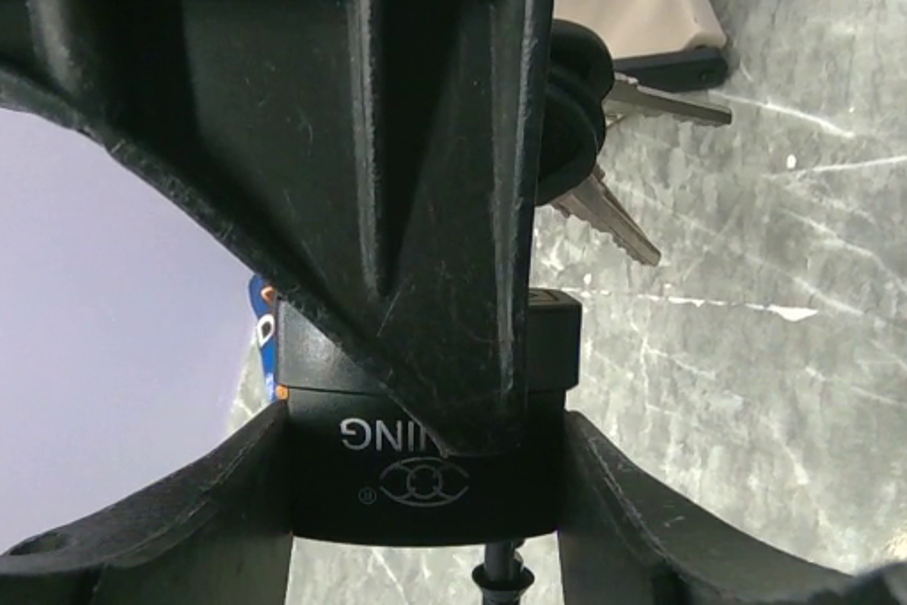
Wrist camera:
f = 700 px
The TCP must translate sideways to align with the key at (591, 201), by 3.3 cm right.
